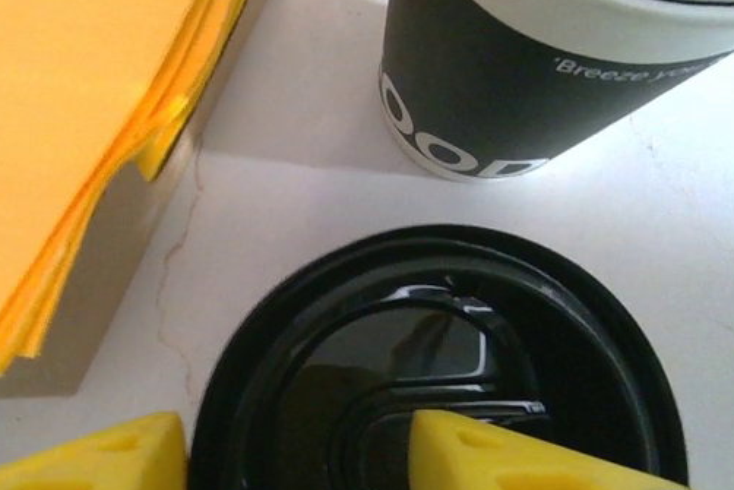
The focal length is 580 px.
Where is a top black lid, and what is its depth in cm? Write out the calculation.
Location: (464, 319)
Edge pixels: (188, 482), (634, 321)
Apparent span = sqrt((634 - 188)^2 + (482 - 321)^2) = 474 px
Physical span ≈ 8.4 cm
Distance from the camera = focal length * physical span / apparent span = 580 * 8.4 / 474 = 10.3 cm
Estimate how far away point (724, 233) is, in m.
0.187
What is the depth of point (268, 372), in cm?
9.9
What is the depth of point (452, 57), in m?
0.124
